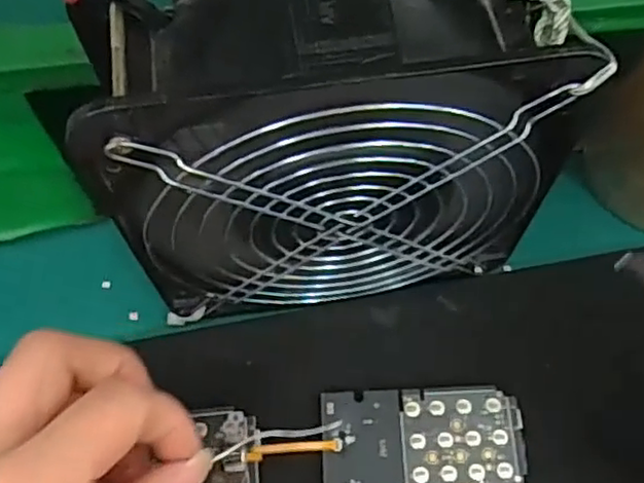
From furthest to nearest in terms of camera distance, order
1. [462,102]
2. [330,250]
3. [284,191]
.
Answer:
1. [330,250]
2. [284,191]
3. [462,102]

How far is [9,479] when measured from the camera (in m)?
0.172

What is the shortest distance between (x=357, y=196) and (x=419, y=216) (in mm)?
29

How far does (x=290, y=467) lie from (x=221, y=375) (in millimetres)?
48

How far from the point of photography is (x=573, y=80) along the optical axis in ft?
0.612

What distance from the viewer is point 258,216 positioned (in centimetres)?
22.5

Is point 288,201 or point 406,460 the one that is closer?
point 288,201

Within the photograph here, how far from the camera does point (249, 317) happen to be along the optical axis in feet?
0.968

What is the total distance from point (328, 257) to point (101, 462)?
110 millimetres

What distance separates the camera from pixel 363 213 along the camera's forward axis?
235mm

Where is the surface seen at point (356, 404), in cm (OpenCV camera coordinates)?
(1.4, 6.7, 27.3)

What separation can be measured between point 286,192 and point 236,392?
0.102 metres

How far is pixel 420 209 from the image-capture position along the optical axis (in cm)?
24.3

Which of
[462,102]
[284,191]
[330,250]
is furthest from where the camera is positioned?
[330,250]

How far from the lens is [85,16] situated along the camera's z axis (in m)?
0.204

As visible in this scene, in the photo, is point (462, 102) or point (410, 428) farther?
point (410, 428)

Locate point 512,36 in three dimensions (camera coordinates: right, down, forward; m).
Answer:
(0.058, -0.062, 0.205)

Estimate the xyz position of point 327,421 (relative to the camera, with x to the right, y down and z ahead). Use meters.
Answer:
(0.002, 0.073, 0.270)

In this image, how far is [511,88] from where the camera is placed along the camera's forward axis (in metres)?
0.190

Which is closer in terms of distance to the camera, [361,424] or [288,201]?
[288,201]

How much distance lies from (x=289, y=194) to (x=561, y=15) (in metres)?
0.097

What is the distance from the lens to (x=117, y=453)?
0.193 metres

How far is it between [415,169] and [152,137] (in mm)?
81
